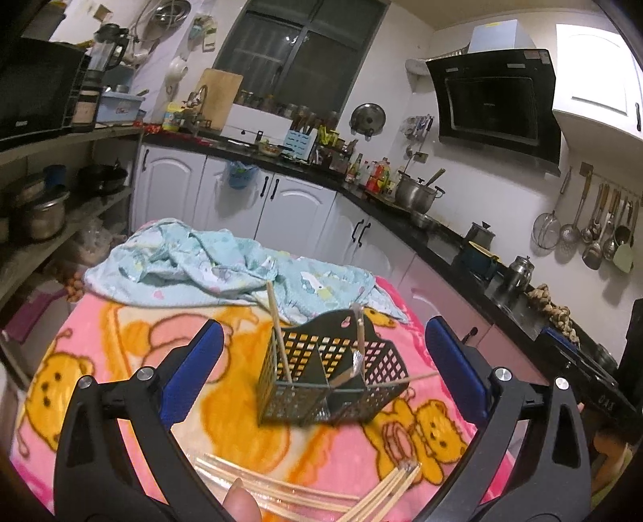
Any idea how far the pink blanket @ (120, 353) is from the crumpled blue cloth @ (209, 273) in millimeters?
252 mm
which one closer to camera, the crumpled blue cloth @ (209, 273) or the pink blanket @ (120, 353)?
The pink blanket
What's the distance from my viewpoint to pixel (472, 335) in millimeters?
549 mm
Pixel (302, 161) and pixel (380, 264): which one is nearer to the camera?
Pixel (380, 264)
Roughly how far is pixel (201, 153) from pixel (448, 243) in the actual scene in millimeters?
1348 mm
please estimate depth for pixel (448, 243)
Measure in millimeters.
1005 mm
Can you tell me which is farther away, pixel (307, 149) or pixel (524, 348)?
Pixel (307, 149)
